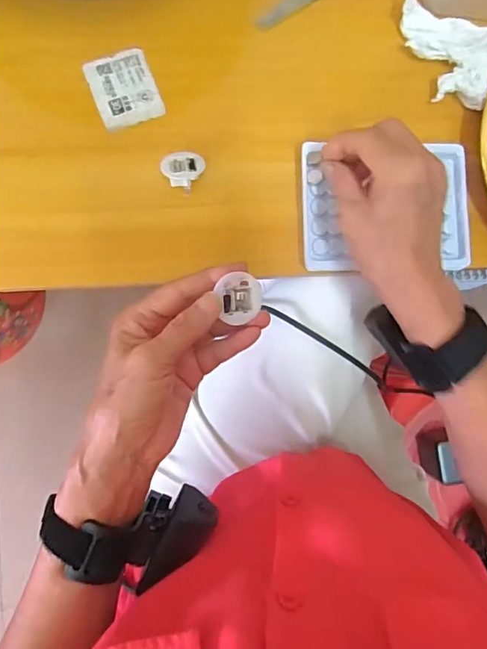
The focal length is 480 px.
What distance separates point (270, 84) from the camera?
42.0cm

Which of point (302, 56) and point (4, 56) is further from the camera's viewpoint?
point (302, 56)

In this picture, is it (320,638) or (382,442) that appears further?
(382,442)

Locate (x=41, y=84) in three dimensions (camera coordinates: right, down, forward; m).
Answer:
(-0.160, -0.190, 0.372)

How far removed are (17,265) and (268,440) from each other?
248 millimetres

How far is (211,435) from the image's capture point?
1.378 ft

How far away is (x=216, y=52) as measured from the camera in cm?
41.4

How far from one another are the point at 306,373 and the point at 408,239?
159mm

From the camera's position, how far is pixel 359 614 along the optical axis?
23.4 cm

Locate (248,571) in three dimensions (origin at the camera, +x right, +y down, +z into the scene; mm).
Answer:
(3, 148, 293)

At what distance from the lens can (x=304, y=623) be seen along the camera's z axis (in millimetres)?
235

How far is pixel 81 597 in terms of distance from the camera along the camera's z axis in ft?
0.916

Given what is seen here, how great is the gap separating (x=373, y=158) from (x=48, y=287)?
10.15 inches

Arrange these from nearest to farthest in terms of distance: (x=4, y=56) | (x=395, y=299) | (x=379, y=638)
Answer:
1. (x=379, y=638)
2. (x=395, y=299)
3. (x=4, y=56)

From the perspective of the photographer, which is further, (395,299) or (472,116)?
(472,116)

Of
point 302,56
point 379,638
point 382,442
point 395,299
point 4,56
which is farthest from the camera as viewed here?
point 382,442

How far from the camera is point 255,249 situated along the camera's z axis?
387 millimetres

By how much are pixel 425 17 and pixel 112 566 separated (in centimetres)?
46.2

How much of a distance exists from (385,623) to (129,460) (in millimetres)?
150

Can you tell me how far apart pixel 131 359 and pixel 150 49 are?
11.39 inches

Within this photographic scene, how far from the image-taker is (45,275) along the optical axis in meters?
0.371

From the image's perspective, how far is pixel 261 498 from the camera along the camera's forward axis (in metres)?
0.357

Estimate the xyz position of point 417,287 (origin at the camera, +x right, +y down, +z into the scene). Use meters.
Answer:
(0.106, -0.023, 0.293)
